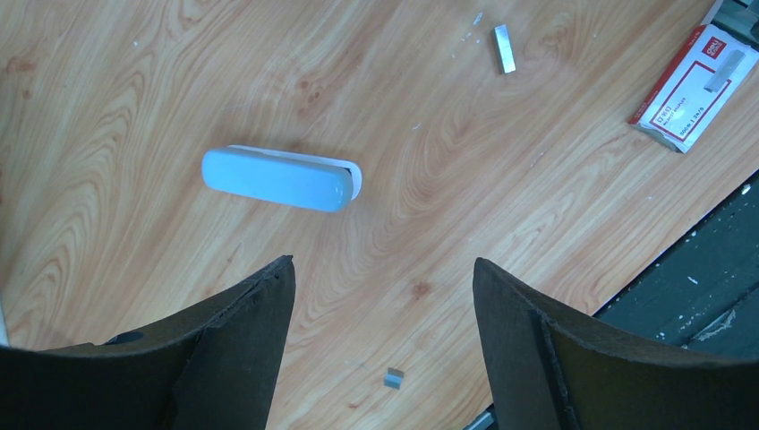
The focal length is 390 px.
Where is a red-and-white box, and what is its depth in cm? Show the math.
Position in the image: (712, 63)
Opposite edges: (668, 66), (721, 107)
Apparent size = √((721 − 668)² + (107 − 66)²) = 67 px
Actual size ≈ 4.2 cm
Depth = focal length × actual size / apparent size = 390 × 4.2 / 67 = 24.4 cm
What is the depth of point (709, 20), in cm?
23.2
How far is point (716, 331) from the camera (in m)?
0.283
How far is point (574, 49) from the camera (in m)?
0.251
